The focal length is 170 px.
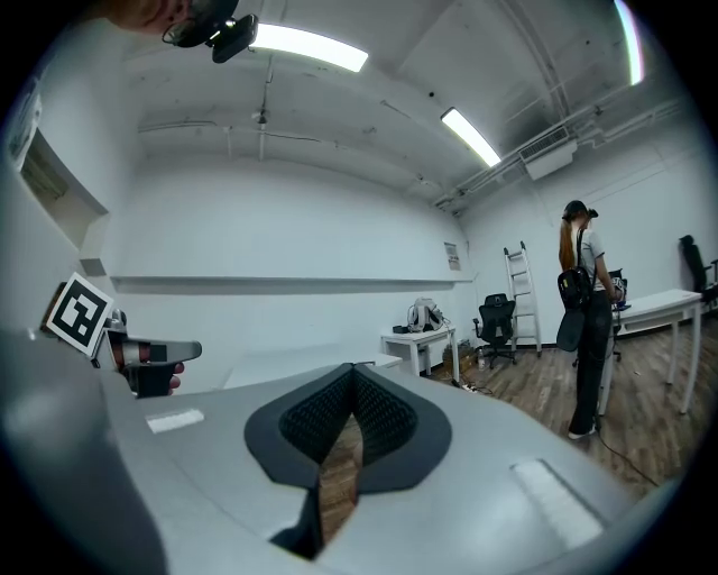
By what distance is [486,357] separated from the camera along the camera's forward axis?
2.338 meters

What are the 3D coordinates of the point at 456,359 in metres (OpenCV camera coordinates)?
(1.227, 0.939, 1.827)

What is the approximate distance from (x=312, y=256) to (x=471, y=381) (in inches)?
96.96

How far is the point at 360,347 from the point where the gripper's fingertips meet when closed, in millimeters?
1928

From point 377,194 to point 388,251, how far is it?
0.927m

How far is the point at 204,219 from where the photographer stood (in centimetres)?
132.5

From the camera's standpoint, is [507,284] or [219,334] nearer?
[219,334]

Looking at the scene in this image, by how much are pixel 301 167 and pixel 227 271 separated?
5.228 feet

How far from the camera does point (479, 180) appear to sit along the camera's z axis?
7.529 ft

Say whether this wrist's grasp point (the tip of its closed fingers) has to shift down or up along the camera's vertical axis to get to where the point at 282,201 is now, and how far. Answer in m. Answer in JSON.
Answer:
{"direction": "up", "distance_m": 0.994}

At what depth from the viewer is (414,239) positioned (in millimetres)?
2501

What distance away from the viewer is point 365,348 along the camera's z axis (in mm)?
1927

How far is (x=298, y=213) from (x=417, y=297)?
1974 millimetres

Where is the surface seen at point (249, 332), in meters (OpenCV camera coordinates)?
(-1.043, 0.472, 1.451)

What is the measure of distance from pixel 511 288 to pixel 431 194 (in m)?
2.180

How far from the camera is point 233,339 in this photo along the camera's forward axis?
4.493 feet

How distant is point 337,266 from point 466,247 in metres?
2.940

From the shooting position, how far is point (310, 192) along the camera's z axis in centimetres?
190.1

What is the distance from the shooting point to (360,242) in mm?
2055

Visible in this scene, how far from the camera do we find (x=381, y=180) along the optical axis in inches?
94.11

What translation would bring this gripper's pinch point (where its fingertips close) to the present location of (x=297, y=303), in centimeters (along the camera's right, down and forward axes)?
(-61.6, 15.1, 161.1)

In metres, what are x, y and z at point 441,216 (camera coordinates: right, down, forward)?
(1.673, -1.353, 3.030)

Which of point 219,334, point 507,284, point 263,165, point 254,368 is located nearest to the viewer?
point 254,368

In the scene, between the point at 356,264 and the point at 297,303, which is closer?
the point at 297,303

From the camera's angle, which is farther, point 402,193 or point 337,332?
point 402,193

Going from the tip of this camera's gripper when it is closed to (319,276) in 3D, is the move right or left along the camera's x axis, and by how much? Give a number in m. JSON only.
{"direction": "left", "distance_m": 0.390}

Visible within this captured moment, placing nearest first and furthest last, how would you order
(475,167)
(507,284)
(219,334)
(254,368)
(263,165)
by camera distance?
1. (254,368)
2. (219,334)
3. (263,165)
4. (475,167)
5. (507,284)
